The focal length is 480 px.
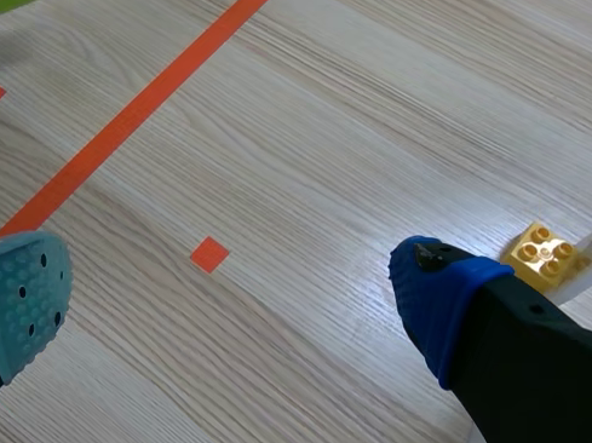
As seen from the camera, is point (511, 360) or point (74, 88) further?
point (74, 88)

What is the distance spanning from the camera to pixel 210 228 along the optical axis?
1.053ft

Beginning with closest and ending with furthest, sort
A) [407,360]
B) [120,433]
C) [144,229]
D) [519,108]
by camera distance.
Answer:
1. [120,433]
2. [407,360]
3. [144,229]
4. [519,108]

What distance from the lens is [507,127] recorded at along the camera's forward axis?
36.8 cm

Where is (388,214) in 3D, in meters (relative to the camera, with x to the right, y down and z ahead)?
(0.063, -0.004, 0.332)

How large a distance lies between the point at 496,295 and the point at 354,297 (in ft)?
0.732

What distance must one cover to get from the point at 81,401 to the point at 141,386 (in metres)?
0.036

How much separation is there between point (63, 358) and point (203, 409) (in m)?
0.093

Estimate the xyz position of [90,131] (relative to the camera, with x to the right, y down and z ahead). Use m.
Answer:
(-0.152, -0.067, 0.346)

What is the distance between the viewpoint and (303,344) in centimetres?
29.3

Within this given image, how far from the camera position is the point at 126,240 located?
0.314m

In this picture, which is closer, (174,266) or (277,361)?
(277,361)

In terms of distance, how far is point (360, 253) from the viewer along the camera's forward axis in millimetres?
320

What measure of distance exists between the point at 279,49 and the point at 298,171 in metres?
0.113

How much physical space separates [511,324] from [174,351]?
0.789 feet

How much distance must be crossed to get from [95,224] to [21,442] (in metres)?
0.140

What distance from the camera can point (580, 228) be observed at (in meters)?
0.336

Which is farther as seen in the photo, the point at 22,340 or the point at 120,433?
the point at 120,433

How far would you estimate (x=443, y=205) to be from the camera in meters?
0.338

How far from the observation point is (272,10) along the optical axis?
40.4 cm

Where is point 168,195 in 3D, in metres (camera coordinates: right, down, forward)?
(-0.089, -0.018, 0.329)

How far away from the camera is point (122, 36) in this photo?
0.384 meters

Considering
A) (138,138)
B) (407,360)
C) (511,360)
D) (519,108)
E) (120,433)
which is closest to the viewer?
(511,360)
